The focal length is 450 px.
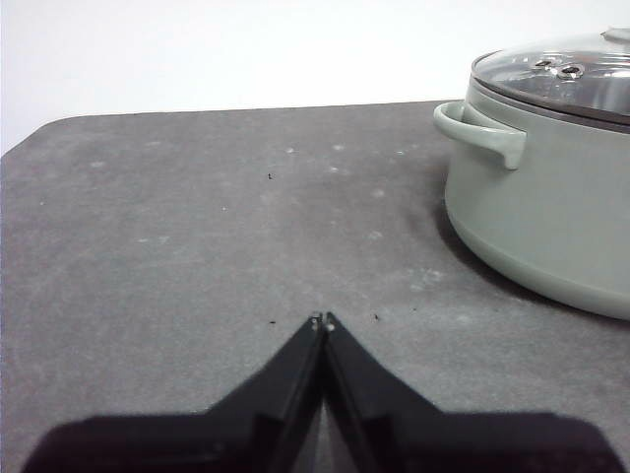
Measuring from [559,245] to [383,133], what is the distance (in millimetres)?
392

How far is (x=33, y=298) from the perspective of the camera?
336 mm

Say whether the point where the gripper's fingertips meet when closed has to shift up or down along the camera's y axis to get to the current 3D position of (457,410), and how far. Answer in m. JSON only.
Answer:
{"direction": "down", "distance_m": 0.070}

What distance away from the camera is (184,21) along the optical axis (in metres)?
0.686

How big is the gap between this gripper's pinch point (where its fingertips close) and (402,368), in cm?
16.1

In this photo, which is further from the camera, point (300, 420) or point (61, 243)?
point (61, 243)

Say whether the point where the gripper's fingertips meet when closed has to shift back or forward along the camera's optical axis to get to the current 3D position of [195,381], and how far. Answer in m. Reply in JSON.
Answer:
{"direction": "forward", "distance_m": 0.136}

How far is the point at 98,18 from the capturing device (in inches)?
26.32

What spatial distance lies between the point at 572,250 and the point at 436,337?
99 millimetres

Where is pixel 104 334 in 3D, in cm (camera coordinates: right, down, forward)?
(-14.7, 6.6, 30.4)

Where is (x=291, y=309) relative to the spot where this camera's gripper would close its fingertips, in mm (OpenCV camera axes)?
(-22, 26, 190)

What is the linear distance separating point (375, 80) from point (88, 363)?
0.648 metres

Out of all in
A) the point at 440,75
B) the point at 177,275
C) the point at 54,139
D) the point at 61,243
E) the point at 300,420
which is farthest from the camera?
the point at 440,75

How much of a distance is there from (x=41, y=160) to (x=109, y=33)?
0.239m

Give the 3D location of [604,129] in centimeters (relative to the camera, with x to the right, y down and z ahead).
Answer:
(15.4, -5.9, 24.5)

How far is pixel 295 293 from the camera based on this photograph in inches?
13.32

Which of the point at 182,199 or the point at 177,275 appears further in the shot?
the point at 182,199

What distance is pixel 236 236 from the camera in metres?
0.407

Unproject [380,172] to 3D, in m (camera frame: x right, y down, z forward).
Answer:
(0.068, -0.075, 0.522)

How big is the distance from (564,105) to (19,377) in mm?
361

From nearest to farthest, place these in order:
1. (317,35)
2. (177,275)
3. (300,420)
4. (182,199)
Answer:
(300,420) < (177,275) < (182,199) < (317,35)

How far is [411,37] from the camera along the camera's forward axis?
2.441 ft

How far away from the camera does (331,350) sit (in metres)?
0.105

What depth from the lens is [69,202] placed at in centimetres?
46.9

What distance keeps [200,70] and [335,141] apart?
0.910ft

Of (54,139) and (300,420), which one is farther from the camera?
(54,139)

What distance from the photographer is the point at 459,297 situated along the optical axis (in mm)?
331
